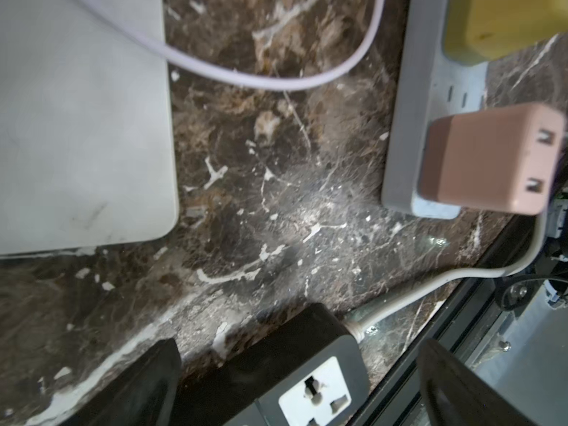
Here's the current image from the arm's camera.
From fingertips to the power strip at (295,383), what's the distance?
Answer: ~34 millimeters
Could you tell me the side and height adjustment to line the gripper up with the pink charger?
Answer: right 83 millimeters, up 64 millimeters
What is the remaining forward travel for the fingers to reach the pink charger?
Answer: ~40 millimeters
